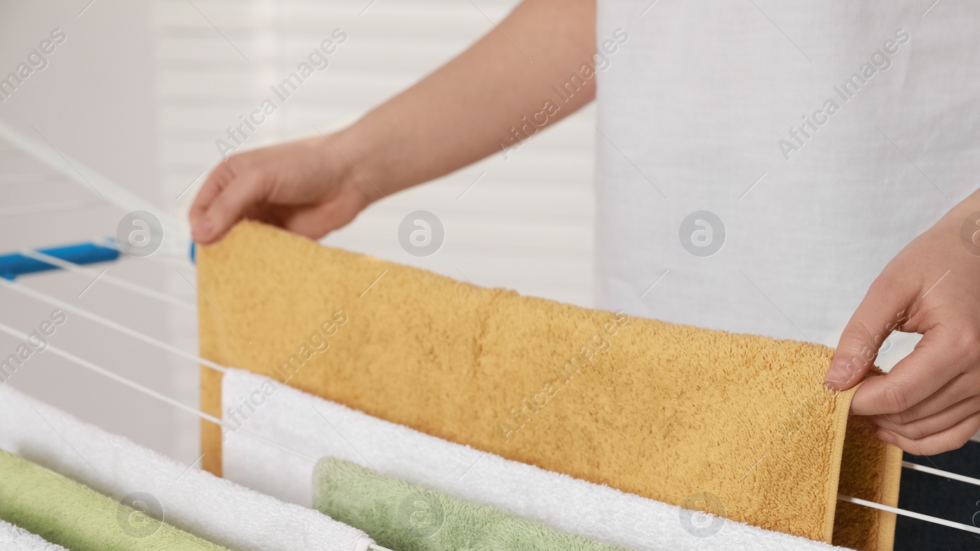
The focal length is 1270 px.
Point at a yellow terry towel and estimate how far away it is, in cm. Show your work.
Position in the image: (551, 384)
Edges: (202, 294), (894, 474)
Size in pixels = sqrt((894 - 202)^2 + (474 - 294)^2) = 715 px
Actual size ≈ 36.4 cm
Distance = focal length * actual size / size in pixels = 1270 * 36.4 / 715 = 64.7 cm
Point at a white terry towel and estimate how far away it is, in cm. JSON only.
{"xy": [577, 505], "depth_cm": 60.3}
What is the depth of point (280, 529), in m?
0.59
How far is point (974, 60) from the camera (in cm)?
71.8
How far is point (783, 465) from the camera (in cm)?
57.9
